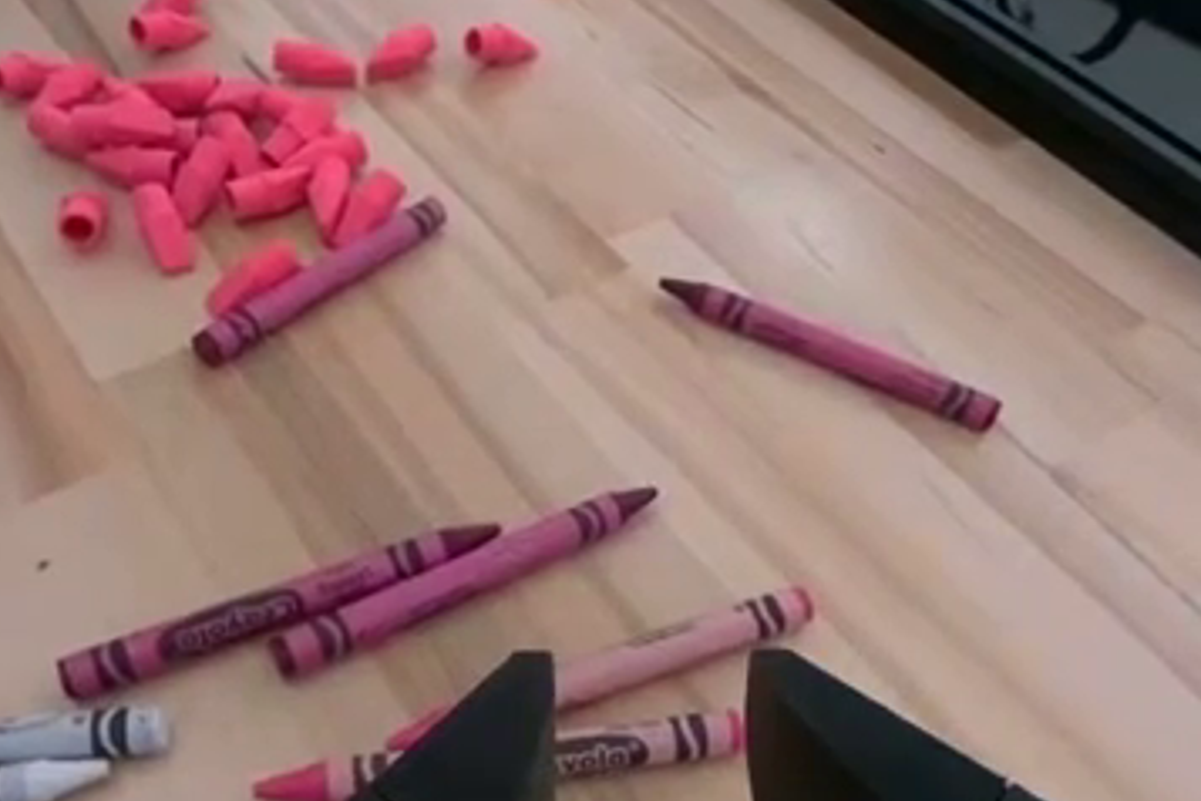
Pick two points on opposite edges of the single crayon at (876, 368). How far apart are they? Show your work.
Physical size ≈ 9.2 cm
Endpoints: (661, 279), (996, 419)
Apparent size = √((996 - 661)² + (419 - 279)²) = 363 px
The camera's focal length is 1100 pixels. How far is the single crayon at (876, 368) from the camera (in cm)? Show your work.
Depth = focal length × physical size / apparent size = 1100 × 9.2 / 363 = 27.9 cm
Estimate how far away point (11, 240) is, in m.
0.283
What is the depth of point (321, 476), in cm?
24.5
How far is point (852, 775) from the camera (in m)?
0.077
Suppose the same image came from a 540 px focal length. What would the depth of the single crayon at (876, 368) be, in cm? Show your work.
Depth = focal length × physical size / apparent size = 540 × 9.2 / 363 = 13.7 cm
